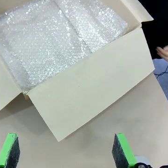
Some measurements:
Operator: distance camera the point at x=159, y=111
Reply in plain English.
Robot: The depth is 498 mm.
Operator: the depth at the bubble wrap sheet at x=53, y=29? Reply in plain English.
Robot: About 455 mm from the camera.
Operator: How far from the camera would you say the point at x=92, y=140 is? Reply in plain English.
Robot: 420 mm.
